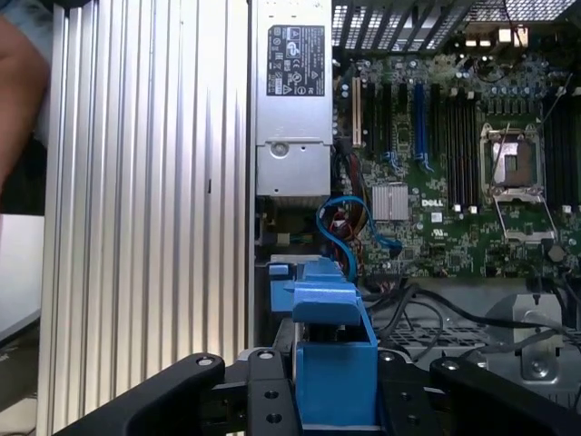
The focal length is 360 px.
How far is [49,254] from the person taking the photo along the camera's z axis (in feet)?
1.501

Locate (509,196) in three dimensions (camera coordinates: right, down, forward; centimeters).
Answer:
(27.2, -3.2, 44.2)

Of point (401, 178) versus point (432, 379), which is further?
point (401, 178)

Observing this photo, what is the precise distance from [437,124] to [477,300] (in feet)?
0.749

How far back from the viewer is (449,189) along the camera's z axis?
447mm

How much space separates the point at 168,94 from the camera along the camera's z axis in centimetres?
47.3

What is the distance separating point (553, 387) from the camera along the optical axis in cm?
35.7

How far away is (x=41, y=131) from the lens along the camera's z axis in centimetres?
58.3

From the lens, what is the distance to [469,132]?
452 mm

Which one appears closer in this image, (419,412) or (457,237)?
(419,412)

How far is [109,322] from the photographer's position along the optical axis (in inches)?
17.73

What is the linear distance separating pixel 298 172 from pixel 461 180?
252 mm

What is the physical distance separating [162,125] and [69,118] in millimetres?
124

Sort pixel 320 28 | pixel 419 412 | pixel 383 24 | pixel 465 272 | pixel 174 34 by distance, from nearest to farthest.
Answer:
pixel 419 412, pixel 320 28, pixel 383 24, pixel 465 272, pixel 174 34

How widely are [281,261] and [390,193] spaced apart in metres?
0.198

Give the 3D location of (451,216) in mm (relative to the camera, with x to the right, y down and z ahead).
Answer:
(202, -8, 448)

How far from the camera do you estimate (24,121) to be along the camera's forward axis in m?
0.568

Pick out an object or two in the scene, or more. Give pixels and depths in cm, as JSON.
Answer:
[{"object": "labelled power supply", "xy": [292, 100], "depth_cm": 30.7}, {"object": "ribbed aluminium table", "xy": [145, 200], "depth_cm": 46.4}]
